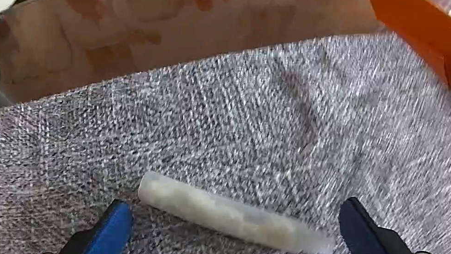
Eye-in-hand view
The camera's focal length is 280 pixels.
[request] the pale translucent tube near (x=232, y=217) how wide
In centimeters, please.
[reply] 1.6 centimeters.
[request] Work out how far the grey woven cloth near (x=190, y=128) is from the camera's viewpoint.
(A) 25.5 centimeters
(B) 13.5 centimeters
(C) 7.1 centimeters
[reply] (B) 13.5 centimeters
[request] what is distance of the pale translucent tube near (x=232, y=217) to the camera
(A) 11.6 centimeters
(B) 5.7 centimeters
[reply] (A) 11.6 centimeters
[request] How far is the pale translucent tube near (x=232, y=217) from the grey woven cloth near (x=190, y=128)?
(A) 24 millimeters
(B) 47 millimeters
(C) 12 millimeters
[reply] (B) 47 millimeters
